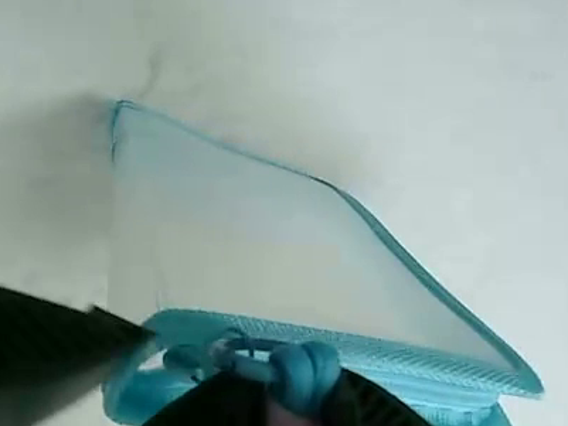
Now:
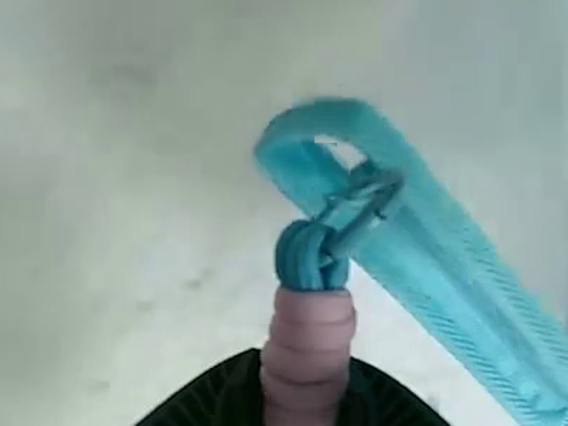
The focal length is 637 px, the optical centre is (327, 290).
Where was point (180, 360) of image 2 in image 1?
out of view
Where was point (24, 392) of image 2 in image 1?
out of view
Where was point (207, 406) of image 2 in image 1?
on the gripper
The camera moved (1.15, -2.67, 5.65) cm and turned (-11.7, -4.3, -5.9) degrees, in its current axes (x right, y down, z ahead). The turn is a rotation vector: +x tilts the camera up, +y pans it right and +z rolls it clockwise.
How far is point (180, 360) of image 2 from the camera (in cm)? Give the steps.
Match in image 1: out of view, so can't triangulate
Estimated depth ~ 26.6 cm
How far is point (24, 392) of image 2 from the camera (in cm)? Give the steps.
Match in image 1: out of view, so can't triangulate
Estimated depth ~ 25.1 cm
